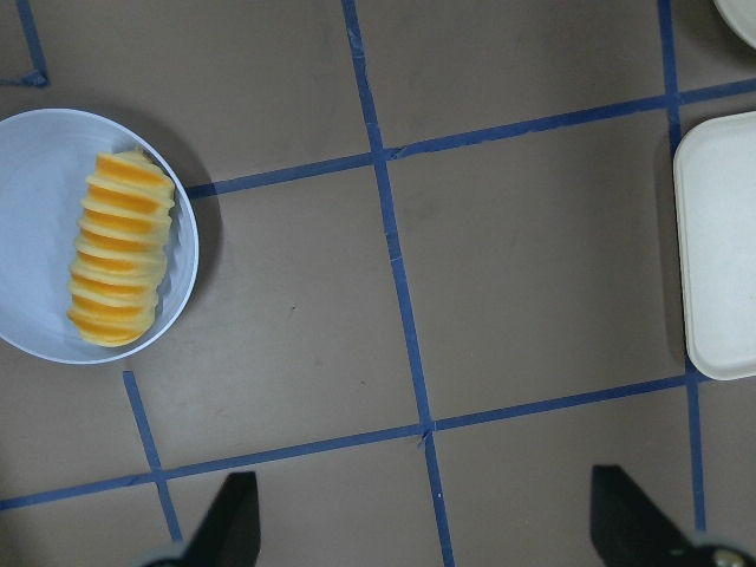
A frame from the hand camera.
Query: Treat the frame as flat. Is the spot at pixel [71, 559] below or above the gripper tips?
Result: Below.
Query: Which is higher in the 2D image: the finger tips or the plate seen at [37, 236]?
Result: The plate seen at [37, 236].
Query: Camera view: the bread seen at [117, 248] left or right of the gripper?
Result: Left.
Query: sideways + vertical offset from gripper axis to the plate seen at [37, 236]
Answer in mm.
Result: Left: 295 mm, up: 64 mm.
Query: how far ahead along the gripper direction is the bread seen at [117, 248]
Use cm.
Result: Around 25.8 cm.
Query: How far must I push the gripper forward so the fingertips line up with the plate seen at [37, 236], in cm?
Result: Around 29.9 cm.
